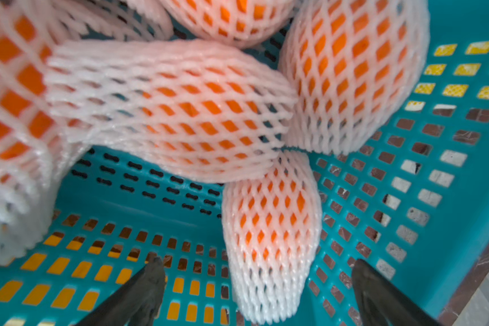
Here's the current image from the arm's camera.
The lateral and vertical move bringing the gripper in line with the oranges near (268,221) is 0.006 m right and 0.008 m up.
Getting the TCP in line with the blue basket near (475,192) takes 0.103 m right and 0.034 m up.
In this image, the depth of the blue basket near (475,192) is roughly 0.090 m.
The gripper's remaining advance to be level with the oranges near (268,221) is 0.020 m.
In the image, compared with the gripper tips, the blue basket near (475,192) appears higher.
